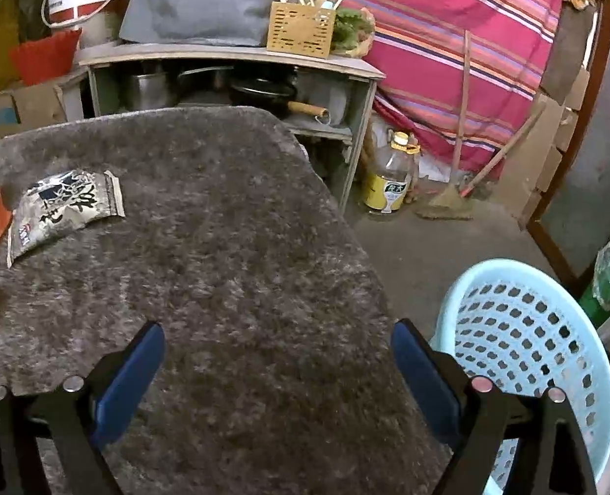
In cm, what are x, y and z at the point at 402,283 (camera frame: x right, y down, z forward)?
(31.2, 11.5, 93.0)

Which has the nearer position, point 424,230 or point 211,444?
point 211,444

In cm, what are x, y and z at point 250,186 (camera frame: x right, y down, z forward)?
(-4.9, -5.6, 27.0)

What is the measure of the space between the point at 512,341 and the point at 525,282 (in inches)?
3.44

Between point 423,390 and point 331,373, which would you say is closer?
point 423,390

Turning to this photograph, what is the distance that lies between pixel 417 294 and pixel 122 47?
116.7 cm

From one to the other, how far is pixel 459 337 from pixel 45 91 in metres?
0.921

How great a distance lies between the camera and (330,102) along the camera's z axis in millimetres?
751

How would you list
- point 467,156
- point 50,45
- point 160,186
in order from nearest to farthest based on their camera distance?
point 160,186
point 50,45
point 467,156

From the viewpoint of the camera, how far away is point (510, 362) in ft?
0.983

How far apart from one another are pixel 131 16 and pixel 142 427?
1024mm

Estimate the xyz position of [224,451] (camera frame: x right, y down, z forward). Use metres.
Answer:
(-0.036, 0.100, 0.119)

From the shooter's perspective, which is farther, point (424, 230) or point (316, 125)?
point (424, 230)

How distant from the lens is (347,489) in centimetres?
11.0

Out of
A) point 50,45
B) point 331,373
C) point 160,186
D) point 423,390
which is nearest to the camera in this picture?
point 423,390

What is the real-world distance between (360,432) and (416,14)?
4.067 feet

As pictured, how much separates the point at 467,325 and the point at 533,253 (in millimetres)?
1341

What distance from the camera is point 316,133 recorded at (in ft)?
2.529

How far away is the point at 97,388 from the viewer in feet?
0.203

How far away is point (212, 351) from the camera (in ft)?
0.516

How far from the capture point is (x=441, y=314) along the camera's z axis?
19.5cm

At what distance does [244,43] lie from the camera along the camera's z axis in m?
0.628

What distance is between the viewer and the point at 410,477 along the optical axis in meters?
0.115
